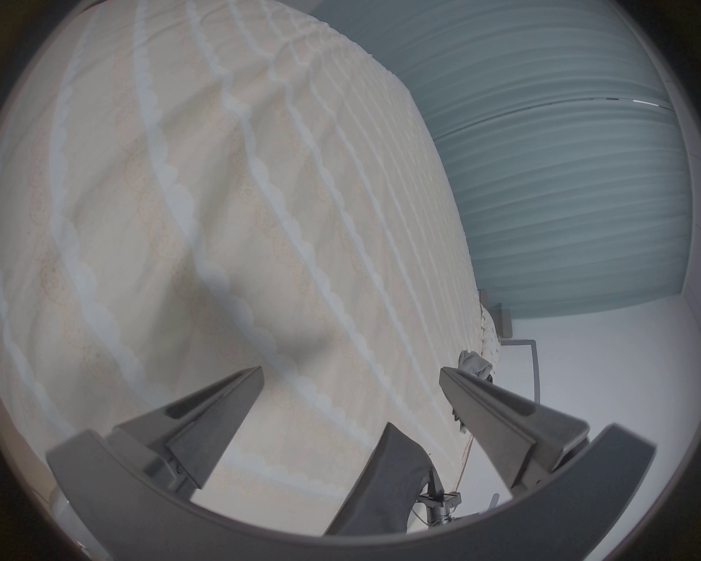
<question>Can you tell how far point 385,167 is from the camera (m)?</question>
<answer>0.313 meters</answer>
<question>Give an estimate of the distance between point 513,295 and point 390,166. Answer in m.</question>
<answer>1.771 meters</answer>
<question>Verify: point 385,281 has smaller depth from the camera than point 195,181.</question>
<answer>No</answer>
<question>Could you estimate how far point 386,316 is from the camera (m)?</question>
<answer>0.257 meters</answer>
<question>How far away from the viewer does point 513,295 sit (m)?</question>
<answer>1.366 meters</answer>
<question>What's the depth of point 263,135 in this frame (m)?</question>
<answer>0.139 meters</answer>
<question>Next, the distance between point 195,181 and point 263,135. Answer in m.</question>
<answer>0.082 meters</answer>
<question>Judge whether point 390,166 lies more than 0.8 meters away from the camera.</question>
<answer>No</answer>
